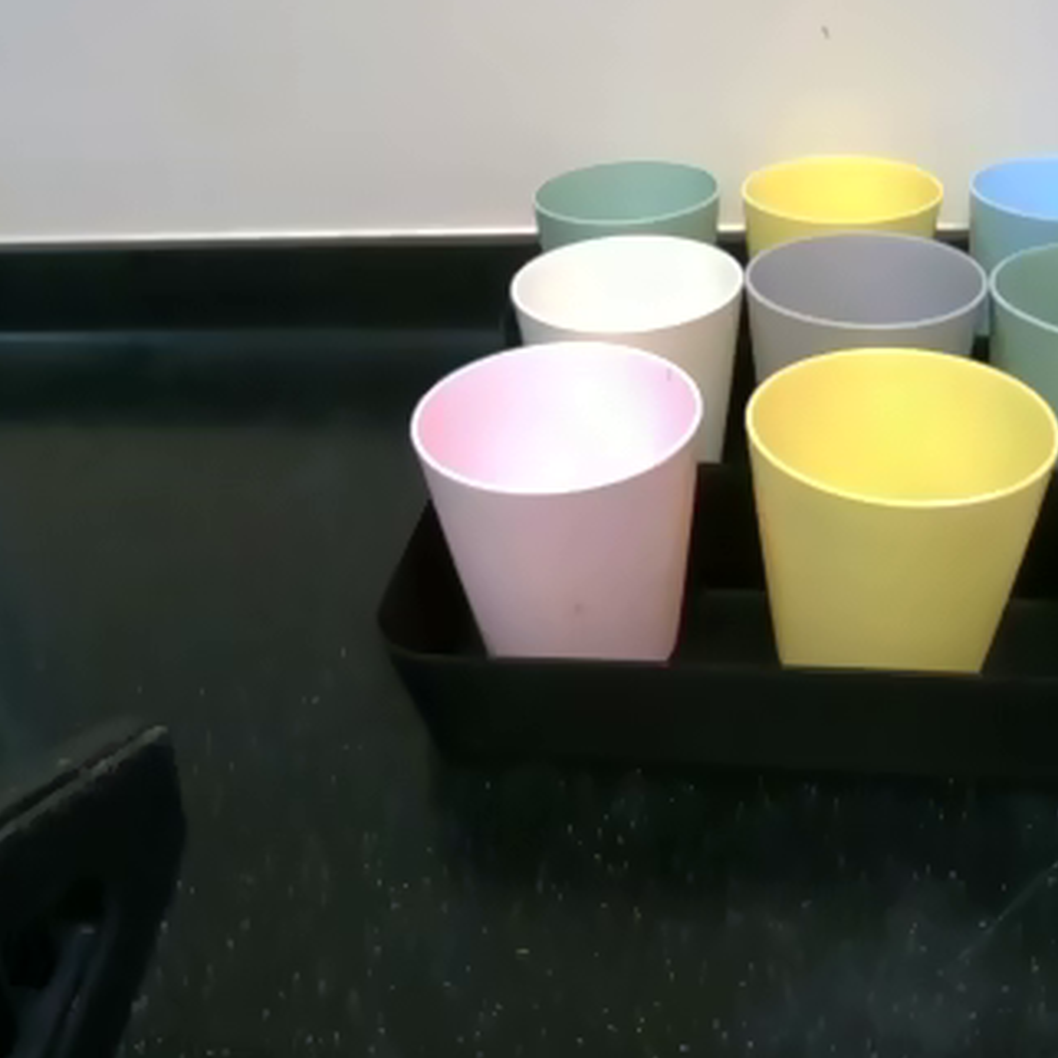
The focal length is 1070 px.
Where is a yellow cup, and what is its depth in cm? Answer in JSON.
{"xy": [898, 507], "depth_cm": 22.7}
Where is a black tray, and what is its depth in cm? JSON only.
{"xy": [586, 698], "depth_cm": 27.0}
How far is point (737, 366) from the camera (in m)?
0.37
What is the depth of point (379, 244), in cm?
50.4
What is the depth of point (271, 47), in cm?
47.0
